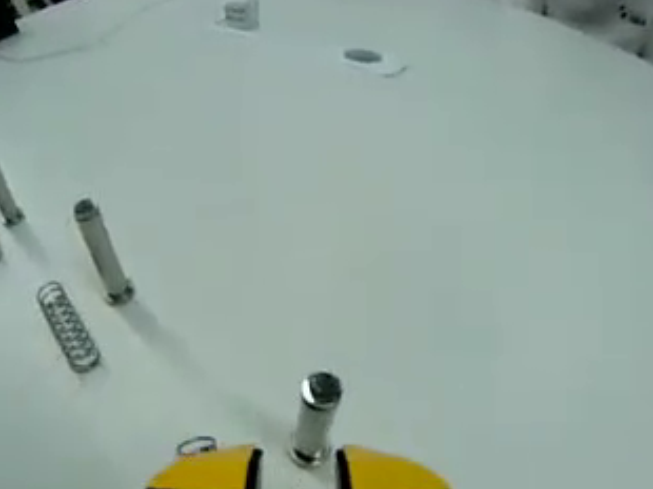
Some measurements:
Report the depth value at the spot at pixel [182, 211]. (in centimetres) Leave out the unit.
25.7
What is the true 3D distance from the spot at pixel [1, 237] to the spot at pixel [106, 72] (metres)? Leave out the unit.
0.252
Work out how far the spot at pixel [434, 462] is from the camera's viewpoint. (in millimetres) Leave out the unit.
161
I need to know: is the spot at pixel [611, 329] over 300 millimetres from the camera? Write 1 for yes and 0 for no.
0
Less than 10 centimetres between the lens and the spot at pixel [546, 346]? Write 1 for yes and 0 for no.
0
